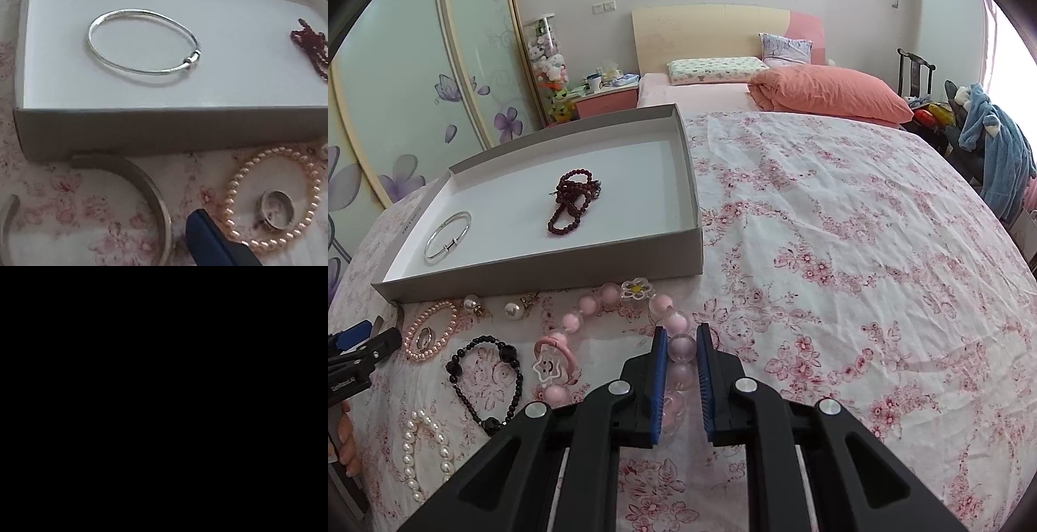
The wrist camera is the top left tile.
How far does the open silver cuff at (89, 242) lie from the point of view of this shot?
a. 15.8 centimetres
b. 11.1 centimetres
b. 11.1 centimetres

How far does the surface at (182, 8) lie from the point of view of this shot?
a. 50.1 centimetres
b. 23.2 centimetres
b. 23.2 centimetres

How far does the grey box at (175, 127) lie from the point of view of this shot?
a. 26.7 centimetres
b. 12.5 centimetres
b. 12.5 centimetres

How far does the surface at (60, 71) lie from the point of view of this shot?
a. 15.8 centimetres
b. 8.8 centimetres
a. 15.8 centimetres

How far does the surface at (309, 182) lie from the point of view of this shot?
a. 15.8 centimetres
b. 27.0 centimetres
a. 15.8 centimetres

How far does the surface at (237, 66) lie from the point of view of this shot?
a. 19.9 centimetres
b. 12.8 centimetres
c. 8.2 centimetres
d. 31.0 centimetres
a. 19.9 centimetres

